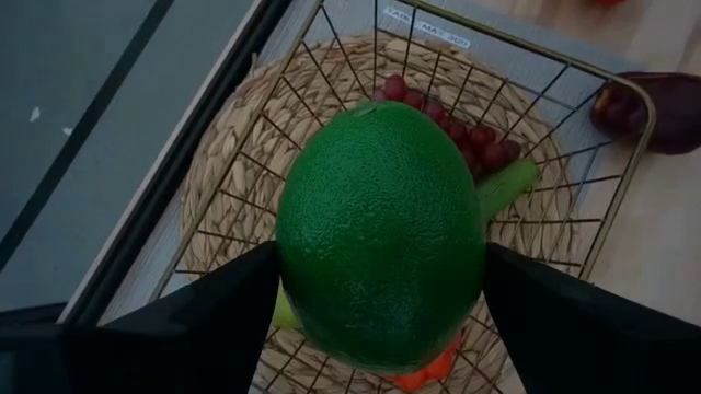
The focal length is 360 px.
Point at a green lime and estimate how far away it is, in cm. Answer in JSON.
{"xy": [378, 252], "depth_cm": 8.6}
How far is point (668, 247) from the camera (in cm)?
31.5
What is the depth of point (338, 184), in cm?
9.0
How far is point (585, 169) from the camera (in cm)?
33.3
